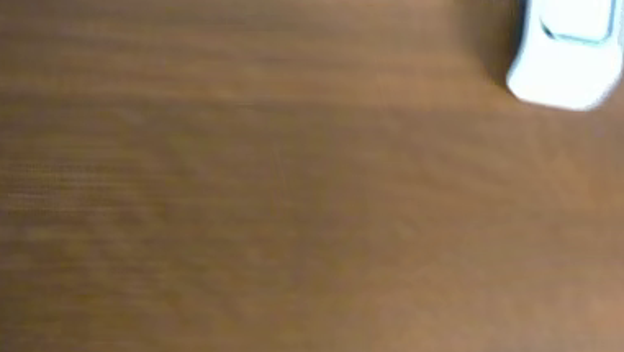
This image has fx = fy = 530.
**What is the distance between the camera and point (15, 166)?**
Roughly 45.5 centimeters

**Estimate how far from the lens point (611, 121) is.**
Roughly 50.2 centimeters

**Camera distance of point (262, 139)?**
Roughly 47.5 centimeters

